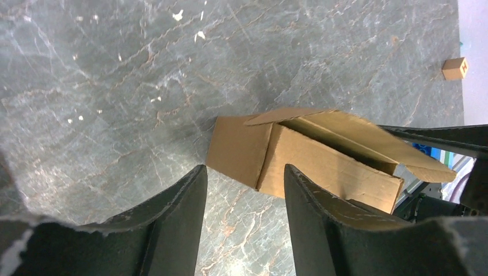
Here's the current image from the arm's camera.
To be level with the box @ (x=324, y=146), the gripper must still advance 3.5 cm.
To line the gripper up with the box @ (x=324, y=146), it needs to move 6.1 cm to the right.
